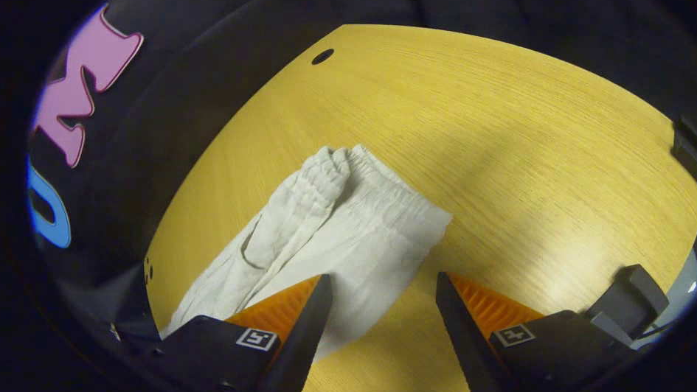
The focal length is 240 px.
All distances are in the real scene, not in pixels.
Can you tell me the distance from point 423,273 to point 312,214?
0.294 ft

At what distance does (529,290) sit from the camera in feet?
0.308

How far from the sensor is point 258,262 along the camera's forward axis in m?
0.175

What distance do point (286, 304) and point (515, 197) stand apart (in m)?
0.151

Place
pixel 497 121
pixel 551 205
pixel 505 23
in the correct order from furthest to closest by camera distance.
pixel 505 23 > pixel 497 121 > pixel 551 205

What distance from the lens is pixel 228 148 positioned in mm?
387

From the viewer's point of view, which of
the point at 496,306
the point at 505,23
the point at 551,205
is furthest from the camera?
the point at 505,23

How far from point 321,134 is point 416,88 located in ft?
0.384

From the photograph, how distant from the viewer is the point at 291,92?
35.5 centimetres

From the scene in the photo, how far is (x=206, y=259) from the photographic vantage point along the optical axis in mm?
289

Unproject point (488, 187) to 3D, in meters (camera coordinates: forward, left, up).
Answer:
(0.135, -0.091, 0.005)

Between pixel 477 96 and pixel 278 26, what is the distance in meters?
0.438

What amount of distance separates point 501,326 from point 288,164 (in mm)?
253

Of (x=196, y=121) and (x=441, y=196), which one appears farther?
(x=196, y=121)

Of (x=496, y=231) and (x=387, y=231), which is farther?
(x=387, y=231)

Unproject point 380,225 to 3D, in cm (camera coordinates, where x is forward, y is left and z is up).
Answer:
(15.8, -2.1, -2.3)

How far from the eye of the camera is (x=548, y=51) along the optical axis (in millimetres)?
294

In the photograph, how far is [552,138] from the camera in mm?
118

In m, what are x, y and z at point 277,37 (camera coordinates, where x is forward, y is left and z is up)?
(0.373, 0.165, 0.369)

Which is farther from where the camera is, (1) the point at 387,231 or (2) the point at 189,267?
(2) the point at 189,267

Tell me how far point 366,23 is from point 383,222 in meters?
0.591

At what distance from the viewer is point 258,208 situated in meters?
0.258

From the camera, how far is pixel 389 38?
29.5 centimetres
